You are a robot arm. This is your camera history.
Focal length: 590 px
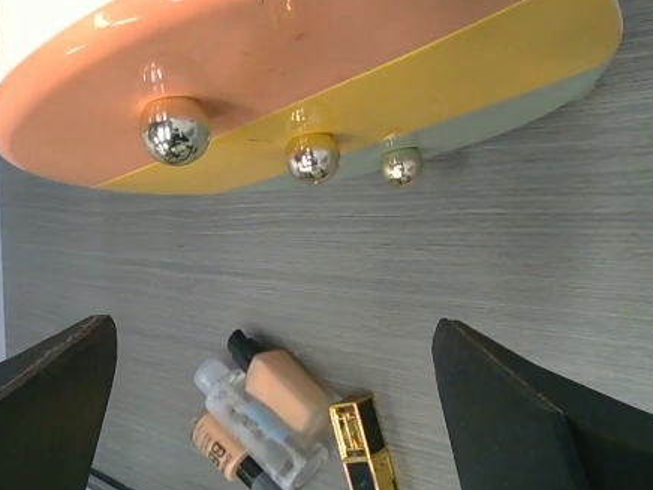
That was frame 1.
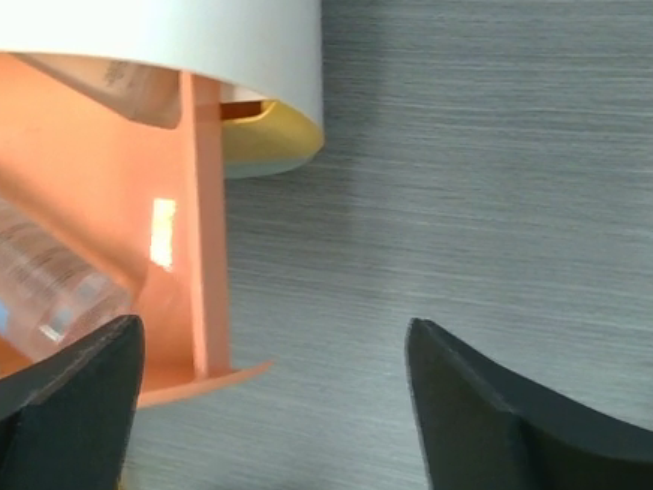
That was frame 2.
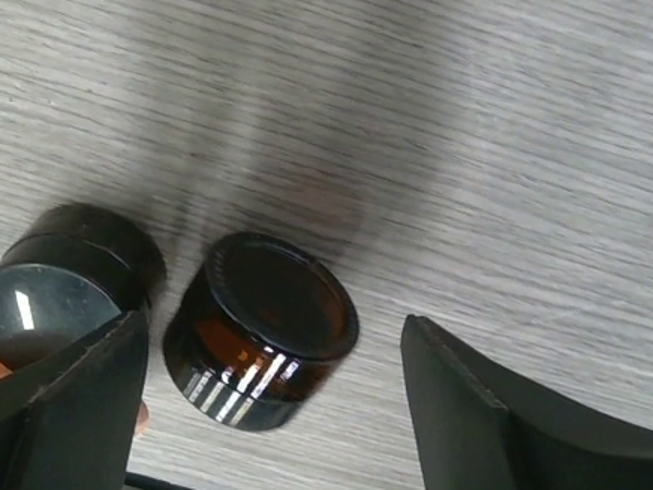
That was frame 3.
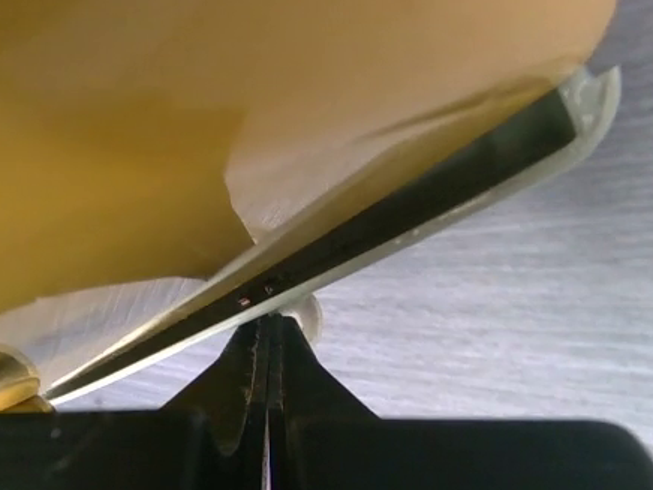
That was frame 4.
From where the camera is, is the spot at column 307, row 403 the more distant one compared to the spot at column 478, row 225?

no

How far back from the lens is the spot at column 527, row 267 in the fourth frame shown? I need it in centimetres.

17.6 cm

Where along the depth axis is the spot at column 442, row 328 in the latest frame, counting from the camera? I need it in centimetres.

20.2 cm

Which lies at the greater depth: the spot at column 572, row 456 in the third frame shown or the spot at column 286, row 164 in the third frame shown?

the spot at column 286, row 164 in the third frame shown

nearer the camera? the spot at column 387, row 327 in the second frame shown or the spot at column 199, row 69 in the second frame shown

the spot at column 199, row 69 in the second frame shown

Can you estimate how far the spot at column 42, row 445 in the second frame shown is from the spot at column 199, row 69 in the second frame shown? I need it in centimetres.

13.1 cm

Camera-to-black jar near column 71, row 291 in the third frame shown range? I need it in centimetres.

14.3 cm

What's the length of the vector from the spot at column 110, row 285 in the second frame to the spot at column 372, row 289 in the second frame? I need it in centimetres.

20.4 cm

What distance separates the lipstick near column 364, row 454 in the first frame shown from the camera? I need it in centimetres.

37.5 cm

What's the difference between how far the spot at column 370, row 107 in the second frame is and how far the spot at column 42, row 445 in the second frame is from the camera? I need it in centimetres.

29.7 cm

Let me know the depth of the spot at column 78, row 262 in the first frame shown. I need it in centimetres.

59.5 cm

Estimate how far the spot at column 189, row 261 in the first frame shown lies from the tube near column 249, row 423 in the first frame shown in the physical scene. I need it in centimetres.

15.2 cm

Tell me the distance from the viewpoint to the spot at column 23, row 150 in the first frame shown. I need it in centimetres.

20.1 cm

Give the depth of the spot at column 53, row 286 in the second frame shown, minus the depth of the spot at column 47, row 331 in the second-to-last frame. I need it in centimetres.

5.1 cm

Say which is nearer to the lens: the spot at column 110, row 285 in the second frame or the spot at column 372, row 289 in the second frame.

the spot at column 110, row 285 in the second frame

